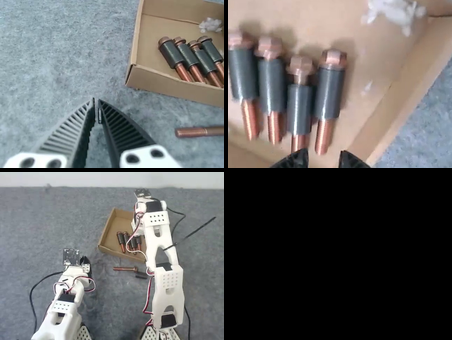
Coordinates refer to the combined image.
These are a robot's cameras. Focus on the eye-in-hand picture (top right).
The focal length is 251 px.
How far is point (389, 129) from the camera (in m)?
0.147
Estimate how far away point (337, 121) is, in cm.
18.4
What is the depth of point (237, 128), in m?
0.187
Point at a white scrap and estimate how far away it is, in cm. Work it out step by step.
Pixel: (391, 6)
Endpoints: (368, 2), (417, 18)
Apparent span = √((417 - 368)² + (18 - 2)²) = 52 px
True span ≈ 3.2 cm
Depth = focal length × true span / apparent span = 251 × 3.2 / 52 = 15.4 cm
